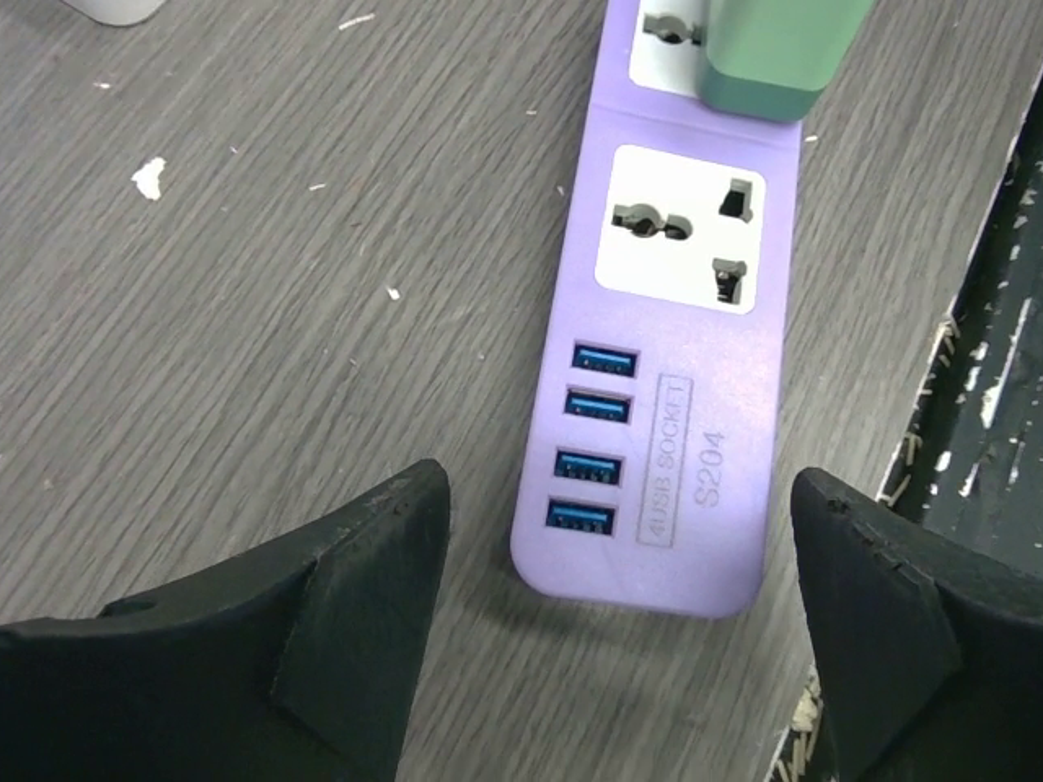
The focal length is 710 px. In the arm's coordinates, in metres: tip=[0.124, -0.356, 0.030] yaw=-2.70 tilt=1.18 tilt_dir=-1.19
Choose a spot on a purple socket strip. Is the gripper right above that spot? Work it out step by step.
Purple socket strip: at (642, 505)
Going straight down, the gripper lands at: (618, 480)
Gap right in the picture ≈ 0.002 m
Gap up in the picture ≈ -0.007 m
Picture right, in the arm's axes = (cos(yaw), sin(yaw)) = (cos(-2.70), sin(-2.70)) = (-0.904, -0.427)
Picture up, in the arm's axes = (-sin(yaw), cos(yaw)) = (0.427, -0.904)
Move = gap right * picture right + gap up * picture up = 0.002 * (-0.904, -0.427) + (-0.007) * (0.427, -0.904) = (-0.005, 0.005) m
Goal = tip + move = (0.124, -0.356) + (-0.005, 0.005) = (0.119, -0.351) m
Length of the move = sqrt((-0.005)^2 + 0.005^2) = 0.007 m
Lined up (within 0.02 m)? 0.007 < 0.02, so yes
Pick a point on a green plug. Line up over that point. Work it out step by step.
Green plug: at (776, 44)
Going straight down, the gripper lands at: (618, 480)
Gap right in the picture ≈ 0.024 m
Gap up in the picture ≈ 0.077 m
Picture right, in the arm's axes = (cos(yaw), sin(yaw)) = (cos(-2.70), sin(-2.70)) = (-0.904, -0.427)
Picture up, in the arm's axes = (-sin(yaw), cos(yaw)) = (0.427, -0.904)
Move = gap right * picture right + gap up * picture up = 0.024 * (-0.904, -0.427) + 0.077 * (0.427, -0.904) = (0.011, -0.080) m
Goal = tip + move = (0.124, -0.356) + (0.011, -0.080) = (0.135, -0.436) m
Length of the move = sqrt(0.011^2 + (-0.080)^2) = 0.081 m
Lined up to begin with (within 0.02 m)? 0.081 >= 0.02, so no
